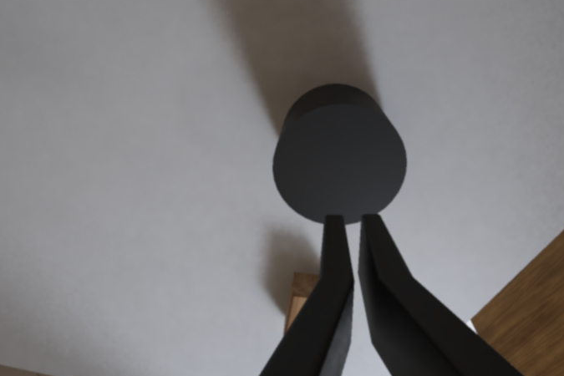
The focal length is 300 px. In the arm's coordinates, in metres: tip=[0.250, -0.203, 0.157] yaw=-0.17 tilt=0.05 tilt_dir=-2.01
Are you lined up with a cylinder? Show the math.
Cylinder: pixel (338, 155)
Going straight down, the gripper lands at: (338, 161)
Error right in the image ≈ -0.001 m
Error up in the image ≈ 0.003 m
Image right, in the arm's axes = (cos(yaw), sin(yaw)) = (cos(-0.17), sin(-0.17)) = (0.986, -0.169)
Image up, in the arm's axes = (-sin(yaw), cos(yaw)) = (0.169, 0.986)
Move = error right * image right + error up * image up = -0.001 * (0.986, -0.169) + 0.003 * (0.169, 0.986) = (0.000, 0.003) m
Target = tip + move = (0.250, -0.203) + (0.000, 0.003) = (0.250, -0.200) m
Distance to move = sqrt(0.000^2 + 0.003^2) = 0.003 m
Lined up (within 0.02 m)? 0.003 < 0.02, so yes
